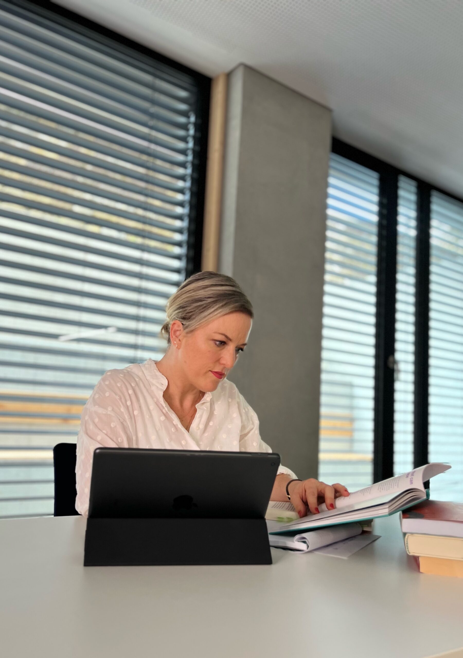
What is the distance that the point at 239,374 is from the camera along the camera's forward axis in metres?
2.73

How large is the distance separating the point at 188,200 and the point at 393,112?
4.34 feet

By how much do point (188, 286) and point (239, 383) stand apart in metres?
1.06

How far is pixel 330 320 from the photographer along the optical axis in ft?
11.4

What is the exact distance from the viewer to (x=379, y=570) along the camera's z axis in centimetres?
86

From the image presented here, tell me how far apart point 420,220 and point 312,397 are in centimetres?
188

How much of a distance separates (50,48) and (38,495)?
1.89m

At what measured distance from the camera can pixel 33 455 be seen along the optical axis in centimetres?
230

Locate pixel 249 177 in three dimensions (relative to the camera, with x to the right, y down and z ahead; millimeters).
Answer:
(89, -758, 2875)

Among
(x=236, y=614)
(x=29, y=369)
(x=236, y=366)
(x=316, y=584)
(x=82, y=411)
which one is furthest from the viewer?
(x=236, y=366)

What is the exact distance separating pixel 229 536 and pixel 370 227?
318cm

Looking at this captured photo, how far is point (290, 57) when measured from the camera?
110 inches

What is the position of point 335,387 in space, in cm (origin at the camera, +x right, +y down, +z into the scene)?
(62, 35, 344)

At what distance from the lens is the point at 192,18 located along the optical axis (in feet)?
8.32

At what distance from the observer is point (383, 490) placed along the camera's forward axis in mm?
927

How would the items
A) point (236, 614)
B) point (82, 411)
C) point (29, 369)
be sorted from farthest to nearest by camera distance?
point (29, 369), point (82, 411), point (236, 614)

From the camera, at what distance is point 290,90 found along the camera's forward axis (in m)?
3.07

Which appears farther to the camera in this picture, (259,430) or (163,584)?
(259,430)

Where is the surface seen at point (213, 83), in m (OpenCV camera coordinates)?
(-0.10, -1.30, 3.05)

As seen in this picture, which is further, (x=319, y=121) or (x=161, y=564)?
(x=319, y=121)

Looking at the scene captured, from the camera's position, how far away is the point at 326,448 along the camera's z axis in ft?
11.0

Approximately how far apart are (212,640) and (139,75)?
8.94 ft

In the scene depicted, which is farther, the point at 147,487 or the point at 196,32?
the point at 196,32
